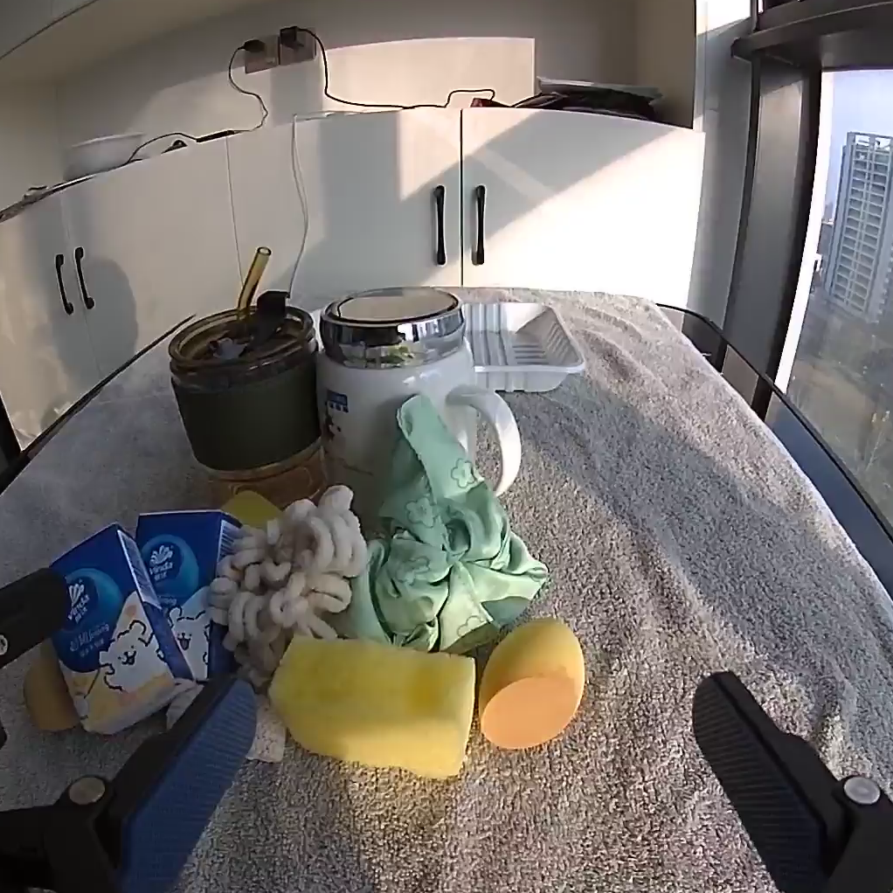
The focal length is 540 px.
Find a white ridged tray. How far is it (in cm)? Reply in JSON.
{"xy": [526, 347], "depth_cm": 52.2}
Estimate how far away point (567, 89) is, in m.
0.69
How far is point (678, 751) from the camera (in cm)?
19.5
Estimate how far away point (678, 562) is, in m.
0.28
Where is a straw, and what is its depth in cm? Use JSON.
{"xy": [253, 280], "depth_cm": 24.8}
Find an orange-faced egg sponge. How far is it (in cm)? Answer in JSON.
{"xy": [533, 695], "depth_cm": 18.5}
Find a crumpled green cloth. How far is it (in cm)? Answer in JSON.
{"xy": [444, 565], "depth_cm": 21.1}
